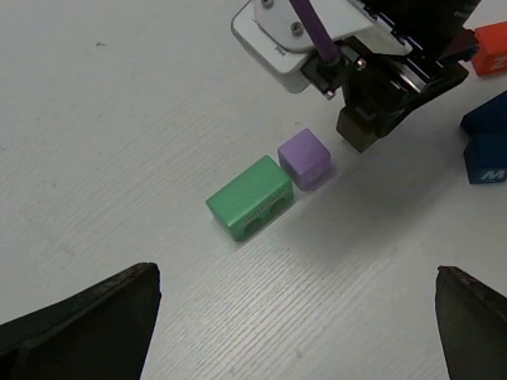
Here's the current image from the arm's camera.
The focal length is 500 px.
**Question:** If the image were rotated by 180 degrees, would the green block at (244, 206) lie to the right or left of the blue cube at (491, 159)?
**Answer:** right

**Question:** If you stood behind the lens, would the blue cube at (491, 159) be on your right compared to the purple cube at (305, 162)?
**Answer:** yes

**Question:** From the camera's view, does the green block at (244, 206) add to the count of things on the gripper's left side?
**Answer:** yes

